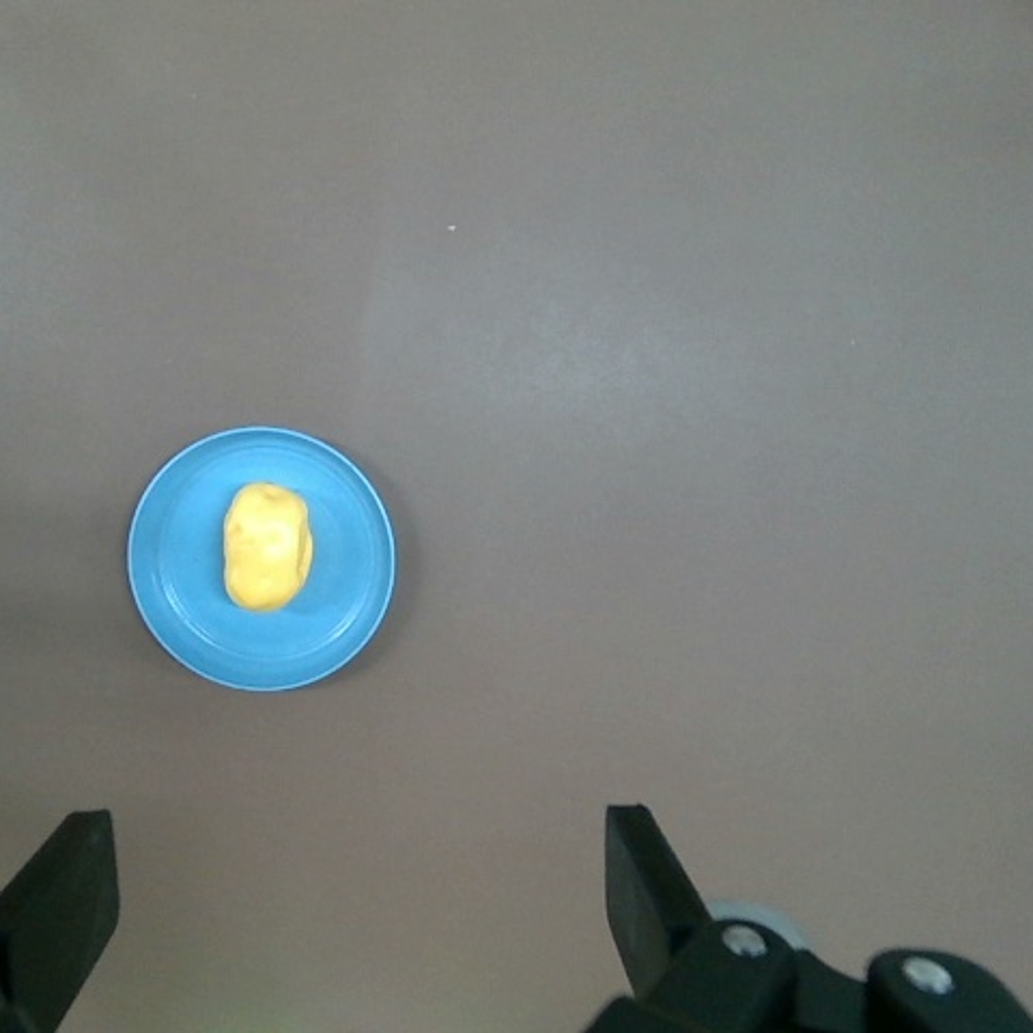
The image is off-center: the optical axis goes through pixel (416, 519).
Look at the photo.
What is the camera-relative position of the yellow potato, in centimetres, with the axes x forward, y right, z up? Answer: (58.7, -10.3, -2.0)
